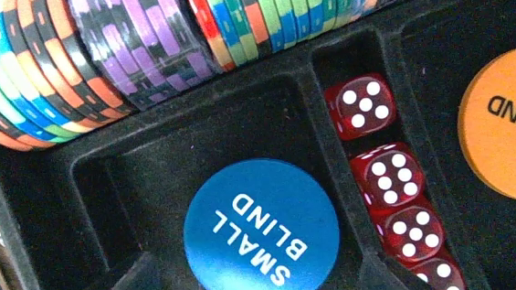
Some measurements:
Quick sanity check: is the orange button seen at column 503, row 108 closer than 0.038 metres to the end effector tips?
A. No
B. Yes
A.

